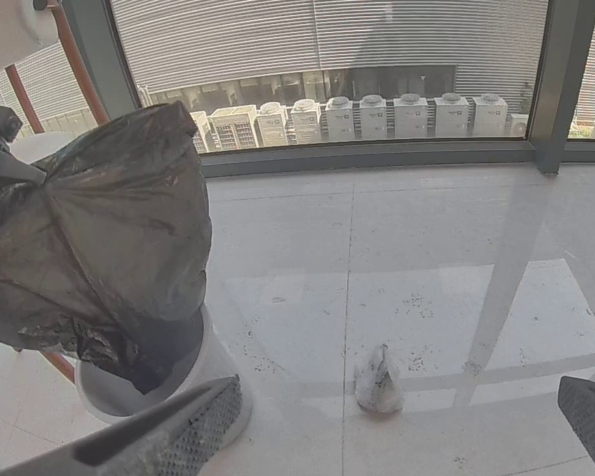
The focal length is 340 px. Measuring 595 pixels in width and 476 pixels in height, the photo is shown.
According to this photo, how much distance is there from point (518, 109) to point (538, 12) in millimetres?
338

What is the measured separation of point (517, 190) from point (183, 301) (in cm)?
94.4

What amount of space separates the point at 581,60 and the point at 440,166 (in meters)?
0.560

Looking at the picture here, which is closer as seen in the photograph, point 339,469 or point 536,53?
point 339,469

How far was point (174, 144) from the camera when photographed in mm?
350

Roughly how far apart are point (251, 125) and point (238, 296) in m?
0.641

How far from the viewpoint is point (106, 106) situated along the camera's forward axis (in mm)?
1060

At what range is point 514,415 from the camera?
1.519ft

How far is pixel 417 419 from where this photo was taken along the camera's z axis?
51.9 centimetres

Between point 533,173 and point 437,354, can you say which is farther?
point 533,173

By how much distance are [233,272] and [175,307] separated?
18.94 inches

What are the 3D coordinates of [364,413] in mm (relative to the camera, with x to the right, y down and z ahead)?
(104, 315, 555)

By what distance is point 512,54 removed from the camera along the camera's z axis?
32.31 inches

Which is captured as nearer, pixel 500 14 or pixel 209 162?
pixel 500 14

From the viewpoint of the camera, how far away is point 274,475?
51.7 cm

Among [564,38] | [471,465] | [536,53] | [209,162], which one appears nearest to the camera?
[471,465]

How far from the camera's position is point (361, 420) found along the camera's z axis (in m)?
0.548

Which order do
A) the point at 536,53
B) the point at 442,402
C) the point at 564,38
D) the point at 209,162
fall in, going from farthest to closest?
the point at 209,162 → the point at 536,53 → the point at 564,38 → the point at 442,402

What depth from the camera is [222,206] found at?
111.4cm

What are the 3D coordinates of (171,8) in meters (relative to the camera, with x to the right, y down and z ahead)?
(-0.446, -0.707, 0.960)

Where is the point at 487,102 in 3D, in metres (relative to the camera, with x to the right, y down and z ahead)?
(0.617, -0.465, 0.946)

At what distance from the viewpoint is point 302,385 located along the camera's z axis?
0.627m

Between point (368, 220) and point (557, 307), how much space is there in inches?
21.25
